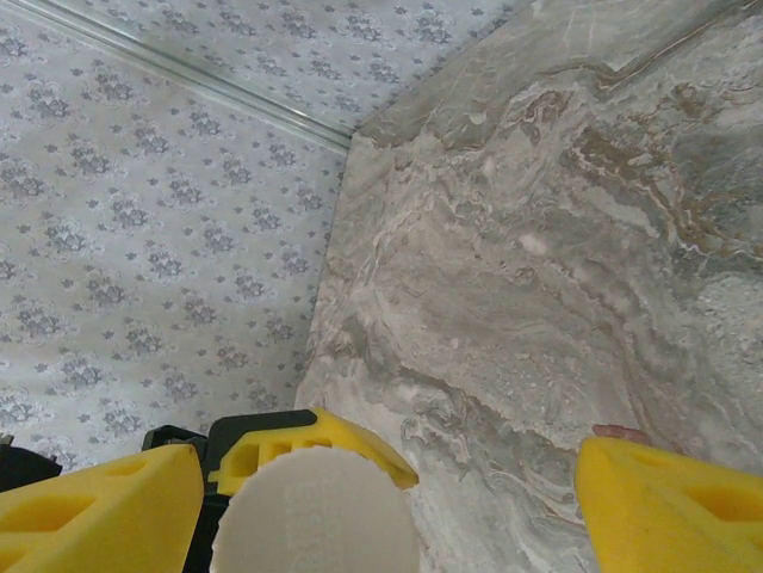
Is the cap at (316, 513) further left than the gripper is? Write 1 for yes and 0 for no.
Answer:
1
